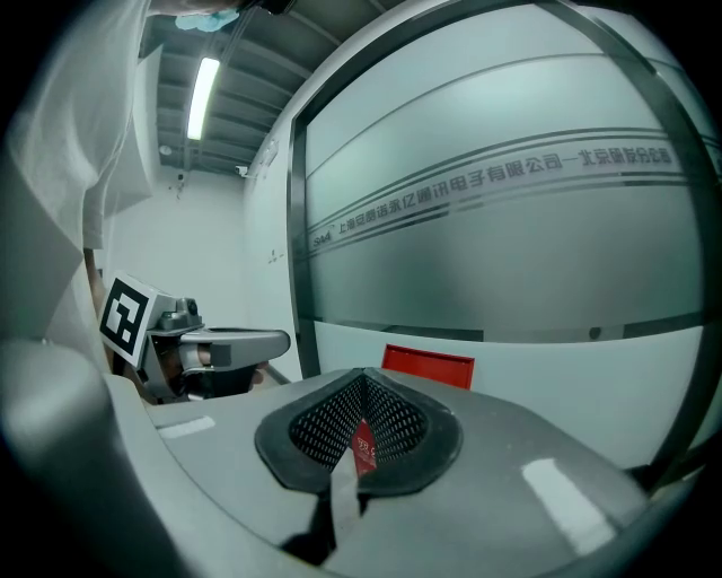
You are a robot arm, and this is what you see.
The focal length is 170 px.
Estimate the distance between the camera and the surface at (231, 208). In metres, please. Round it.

2.9

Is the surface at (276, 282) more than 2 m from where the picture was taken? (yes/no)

no

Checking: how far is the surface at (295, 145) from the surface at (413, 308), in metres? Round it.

1.7

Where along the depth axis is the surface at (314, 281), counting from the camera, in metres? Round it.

1.2

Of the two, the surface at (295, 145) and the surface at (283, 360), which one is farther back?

surface at (283, 360)

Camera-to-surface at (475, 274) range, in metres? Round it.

0.5

